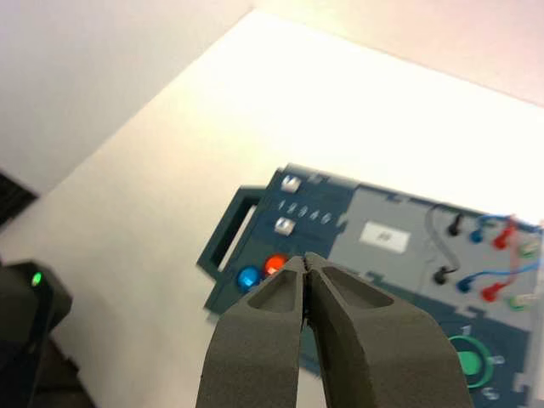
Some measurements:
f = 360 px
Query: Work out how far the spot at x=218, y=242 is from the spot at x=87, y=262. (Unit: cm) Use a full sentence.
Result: Taking depth into account, the spot at x=218, y=242 and the spot at x=87, y=262 are 27.4 centimeters apart.
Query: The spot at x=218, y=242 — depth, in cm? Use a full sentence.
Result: The estimated depth of the spot at x=218, y=242 from the camera is 44.3 centimeters.
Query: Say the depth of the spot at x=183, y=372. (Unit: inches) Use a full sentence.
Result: The estimated depth of the spot at x=183, y=372 from the camera is 18.1 inches.
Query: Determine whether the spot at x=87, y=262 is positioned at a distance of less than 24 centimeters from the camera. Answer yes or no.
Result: no
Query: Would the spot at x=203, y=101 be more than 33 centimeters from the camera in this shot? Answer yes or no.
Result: yes
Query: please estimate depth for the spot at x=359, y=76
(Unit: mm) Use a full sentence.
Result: The estimated depth of the spot at x=359, y=76 from the camera is 659 millimeters.
